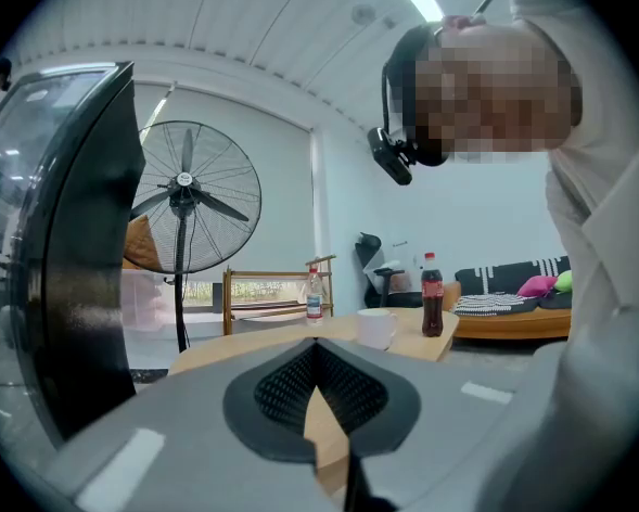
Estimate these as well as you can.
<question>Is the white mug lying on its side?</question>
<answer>No, it's upright.</answer>
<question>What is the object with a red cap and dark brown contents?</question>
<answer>It is a bottle of dark soft drink.</answer>
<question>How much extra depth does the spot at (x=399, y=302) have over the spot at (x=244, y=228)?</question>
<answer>roughly 22.8 in</answer>
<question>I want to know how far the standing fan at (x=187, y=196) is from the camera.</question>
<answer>roughly 22.3 in</answer>
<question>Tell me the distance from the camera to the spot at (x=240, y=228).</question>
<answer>roughly 28.6 in</answer>
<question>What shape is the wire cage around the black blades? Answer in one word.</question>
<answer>Round</answer>
